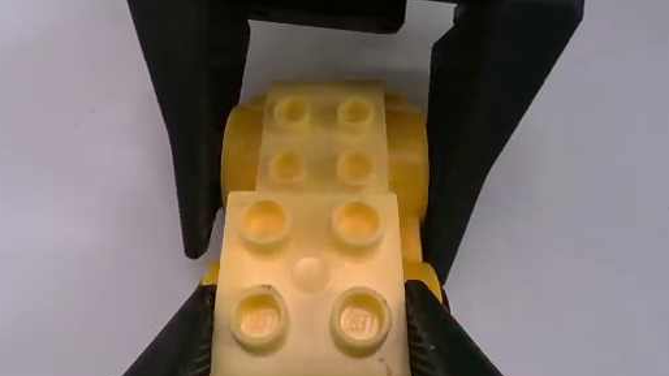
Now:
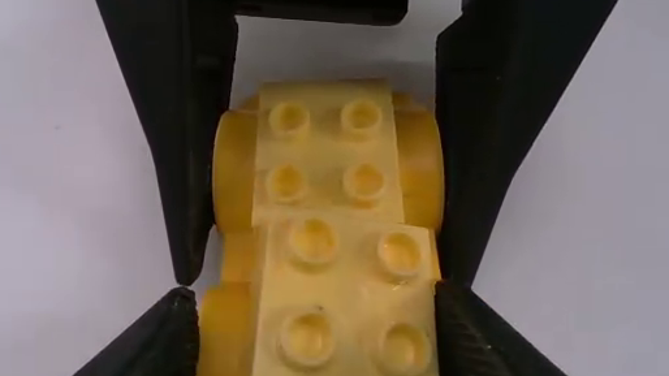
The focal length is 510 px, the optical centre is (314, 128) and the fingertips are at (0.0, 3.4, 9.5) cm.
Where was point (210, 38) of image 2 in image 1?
[223, 39]
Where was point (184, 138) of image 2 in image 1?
[197, 129]
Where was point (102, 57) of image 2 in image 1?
[125, 54]
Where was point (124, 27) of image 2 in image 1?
[151, 29]
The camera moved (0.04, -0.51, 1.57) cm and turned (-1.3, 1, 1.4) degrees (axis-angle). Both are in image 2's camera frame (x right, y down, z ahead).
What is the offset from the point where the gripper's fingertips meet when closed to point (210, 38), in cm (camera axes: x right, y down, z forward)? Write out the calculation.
In image 1: (223, 39)
Lens distortion: small
Corrected for the turn = (223, 39) rotated by (1.3, -1, -1.4) degrees = (211, 29)
Disparity in y = 29 − 38 = -9 px, too small to triangulate
Estimated depth ≈ 11.2 cm
Right of the camera = (x − centre x) × depth ÷ focal length = (210 − 314) × 11.2 ÷ 510 = -2.3 cm
Down from the camera = (y − centre y) × depth ÷ focal length = (38 − 128) × 11.2 ÷ 510 = -2.0 cm
Offset = (right, down, depth) − fingertips = (-2.3, -2.0, 11.2) − (0.0, 3.4, 9.5) = (-2.3, -5.4, 1.7) cm
Between the fingers? no
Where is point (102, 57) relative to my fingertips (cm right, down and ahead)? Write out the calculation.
In image 1: (125, 54)
Lens distortion: small, but the point shifts too little to triangulate reliably
Estimated depth ≈ 18.3 cm
Right of the camera = (x − centre x) × depth ÷ focal length = (102 − 314) × 18.3 ÷ 510 = -7.6 cm
Down from the camera = (y − centre y) × depth ÷ focal length = (57 − 128) × 18.3 ÷ 510 = -2.5 cm
Offset = (right, down, depth) − fingertips = (-7.6, -2.5, 18.3) − (0.0, 3.4, 9.5) = (-7.6, -5.9, 8.8) cm
Between the fingers? no
